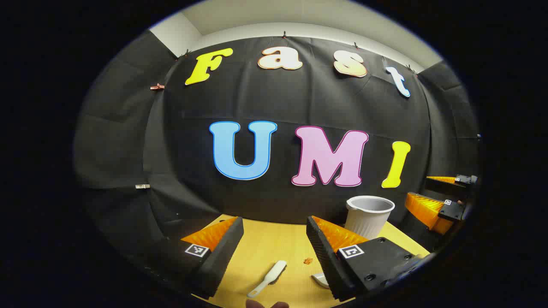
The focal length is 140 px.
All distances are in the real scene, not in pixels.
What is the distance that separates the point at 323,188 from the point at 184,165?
2.417ft

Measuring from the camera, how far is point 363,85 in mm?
461

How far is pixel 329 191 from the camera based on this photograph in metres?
0.598

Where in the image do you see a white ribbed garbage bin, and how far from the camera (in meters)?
(369, 216), 0.388 meters

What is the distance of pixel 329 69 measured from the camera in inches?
18.60

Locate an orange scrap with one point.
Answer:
[307, 260]

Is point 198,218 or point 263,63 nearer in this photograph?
point 263,63

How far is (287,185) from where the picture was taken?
0.616 m

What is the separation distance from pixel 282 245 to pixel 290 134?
576 millimetres

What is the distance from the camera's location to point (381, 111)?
47.6 centimetres

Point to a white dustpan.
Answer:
[320,280]

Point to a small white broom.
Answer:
(267, 279)

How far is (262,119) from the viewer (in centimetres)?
56.1

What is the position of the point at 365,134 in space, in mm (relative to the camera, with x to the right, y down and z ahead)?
(388, -111, 510)

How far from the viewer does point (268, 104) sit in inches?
21.57

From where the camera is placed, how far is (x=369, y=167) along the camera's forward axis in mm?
537

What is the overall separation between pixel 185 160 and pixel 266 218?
57.3 cm

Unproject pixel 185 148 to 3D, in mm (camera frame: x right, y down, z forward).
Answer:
(-494, -50, 627)

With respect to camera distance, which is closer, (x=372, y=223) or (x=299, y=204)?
(x=372, y=223)

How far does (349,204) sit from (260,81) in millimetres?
721

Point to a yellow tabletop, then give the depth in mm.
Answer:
(274,239), 576 mm

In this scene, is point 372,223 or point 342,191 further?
point 342,191
